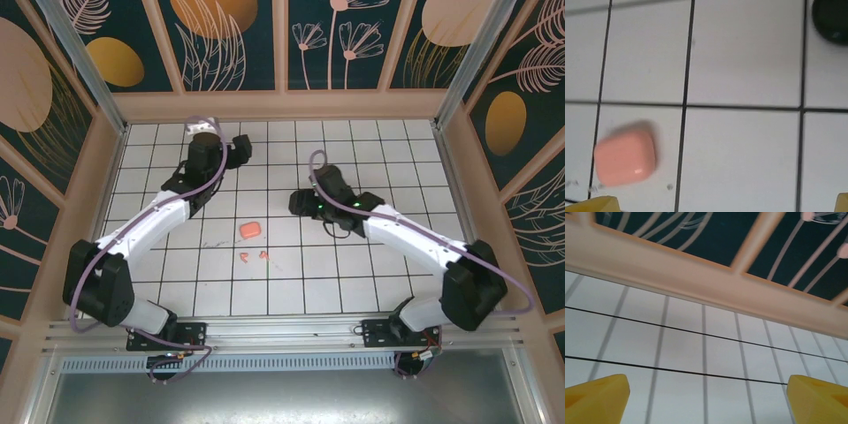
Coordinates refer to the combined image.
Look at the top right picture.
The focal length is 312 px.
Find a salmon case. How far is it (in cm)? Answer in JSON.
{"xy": [625, 156], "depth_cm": 26.8}
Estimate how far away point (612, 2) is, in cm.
32.3
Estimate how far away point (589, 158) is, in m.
0.308
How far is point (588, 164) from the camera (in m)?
0.307
